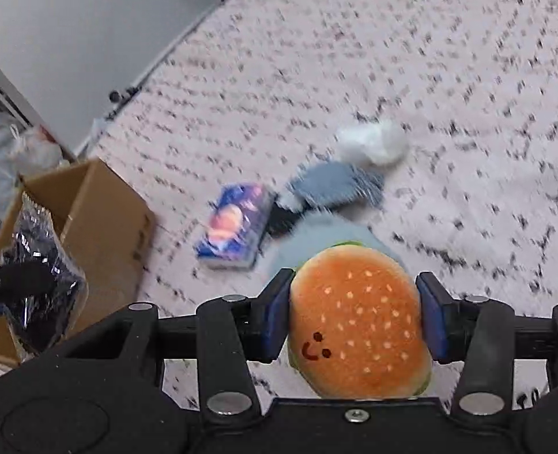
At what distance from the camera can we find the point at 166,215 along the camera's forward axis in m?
0.44

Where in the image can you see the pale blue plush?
(327, 243)

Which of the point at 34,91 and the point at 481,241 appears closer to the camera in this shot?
the point at 481,241

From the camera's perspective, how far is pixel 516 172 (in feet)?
0.84

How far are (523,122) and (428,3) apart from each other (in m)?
0.25

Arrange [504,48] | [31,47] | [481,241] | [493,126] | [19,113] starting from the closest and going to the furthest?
[481,241]
[493,126]
[504,48]
[31,47]
[19,113]

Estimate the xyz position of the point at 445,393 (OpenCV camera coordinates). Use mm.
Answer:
(91, 98, 222)

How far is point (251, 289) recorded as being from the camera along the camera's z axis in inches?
13.09

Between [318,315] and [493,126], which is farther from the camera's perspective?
[493,126]

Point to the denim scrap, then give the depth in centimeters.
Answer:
(336, 185), 30.8 centimeters

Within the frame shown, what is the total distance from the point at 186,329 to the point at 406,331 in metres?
0.06

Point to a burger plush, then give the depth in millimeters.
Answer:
[359,321], 108 millimeters

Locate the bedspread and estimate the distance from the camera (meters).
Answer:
(460, 55), 0.365 meters

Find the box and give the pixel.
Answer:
(114, 211)

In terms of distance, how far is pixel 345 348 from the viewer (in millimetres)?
106

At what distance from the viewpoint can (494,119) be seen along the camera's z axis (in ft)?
0.96

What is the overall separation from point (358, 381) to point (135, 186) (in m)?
0.44

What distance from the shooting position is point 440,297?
10.2 cm

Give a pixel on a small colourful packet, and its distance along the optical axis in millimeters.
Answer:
(232,225), 351 millimeters

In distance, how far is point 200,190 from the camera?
43.1 cm

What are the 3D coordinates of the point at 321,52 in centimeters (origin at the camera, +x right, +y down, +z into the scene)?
(4.6, -20.3, 47.3)

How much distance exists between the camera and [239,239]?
0.34 m

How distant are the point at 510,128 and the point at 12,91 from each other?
5.062 feet
